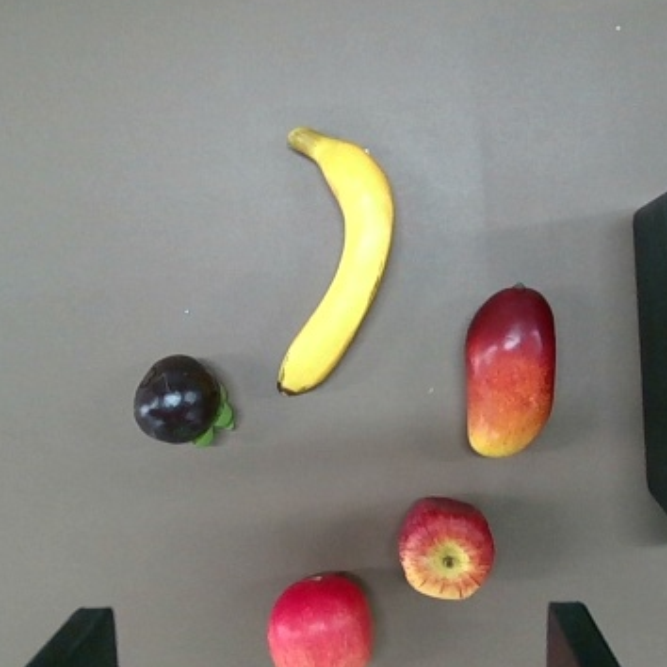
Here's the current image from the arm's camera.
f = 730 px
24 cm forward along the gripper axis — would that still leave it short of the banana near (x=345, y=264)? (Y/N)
Y

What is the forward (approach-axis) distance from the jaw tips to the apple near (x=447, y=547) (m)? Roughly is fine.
Still 0.33 m.

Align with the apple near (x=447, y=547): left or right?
Right, I think.

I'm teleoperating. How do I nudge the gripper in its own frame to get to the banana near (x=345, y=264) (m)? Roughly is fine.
Shift 0.02 m to the left, 0.09 m up and 0.35 m forward.

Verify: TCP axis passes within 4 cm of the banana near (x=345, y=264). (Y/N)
N

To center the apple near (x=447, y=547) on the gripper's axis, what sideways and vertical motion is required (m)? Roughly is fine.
To line the gripper up with the apple near (x=447, y=547) in its own frame, it should move 0.05 m to the right and 0.10 m down.

